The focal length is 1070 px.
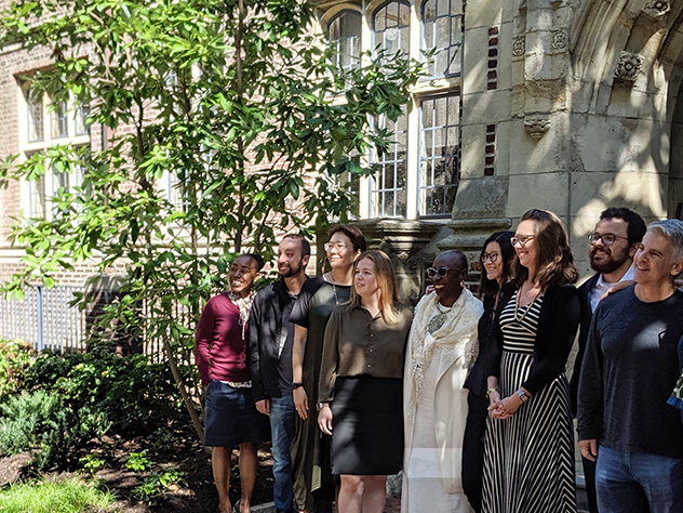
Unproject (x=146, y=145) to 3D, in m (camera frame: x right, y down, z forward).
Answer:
(-1.55, -0.88, 8.41)

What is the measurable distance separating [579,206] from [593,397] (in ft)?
11.7

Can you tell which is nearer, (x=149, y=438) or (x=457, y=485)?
(x=457, y=485)

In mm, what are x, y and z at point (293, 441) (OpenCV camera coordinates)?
(-310, 1183, 6844)

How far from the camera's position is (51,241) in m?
7.69

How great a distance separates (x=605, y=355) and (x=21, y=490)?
4.53 metres

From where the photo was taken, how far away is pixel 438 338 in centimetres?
574

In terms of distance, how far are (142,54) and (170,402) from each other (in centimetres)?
362

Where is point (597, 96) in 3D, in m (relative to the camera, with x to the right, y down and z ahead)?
(1.96, -1.23, 8.36)

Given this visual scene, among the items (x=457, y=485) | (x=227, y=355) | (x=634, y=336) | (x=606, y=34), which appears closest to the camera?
(x=634, y=336)

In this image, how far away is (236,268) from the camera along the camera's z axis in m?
7.01

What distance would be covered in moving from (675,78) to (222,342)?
431 cm

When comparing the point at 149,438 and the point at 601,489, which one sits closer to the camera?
the point at 601,489

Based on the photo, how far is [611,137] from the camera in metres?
8.41

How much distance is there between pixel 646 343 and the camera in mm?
4762

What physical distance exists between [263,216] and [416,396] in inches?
125

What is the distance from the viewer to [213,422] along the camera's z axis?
697cm

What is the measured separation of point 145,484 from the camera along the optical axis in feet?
24.7

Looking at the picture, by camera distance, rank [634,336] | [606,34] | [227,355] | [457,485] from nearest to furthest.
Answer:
1. [634,336]
2. [457,485]
3. [227,355]
4. [606,34]

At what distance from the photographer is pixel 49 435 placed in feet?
28.8

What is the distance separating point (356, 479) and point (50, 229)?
3207 mm

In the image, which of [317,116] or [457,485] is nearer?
[457,485]

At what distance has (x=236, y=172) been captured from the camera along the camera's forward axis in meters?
8.08
